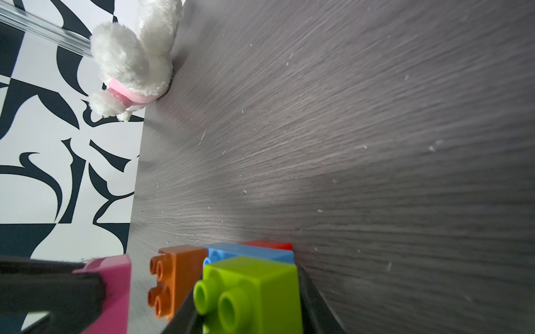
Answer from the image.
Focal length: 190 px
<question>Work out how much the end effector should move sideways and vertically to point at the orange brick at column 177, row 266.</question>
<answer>4.2 centimeters to the left; 0.5 centimeters up</answer>
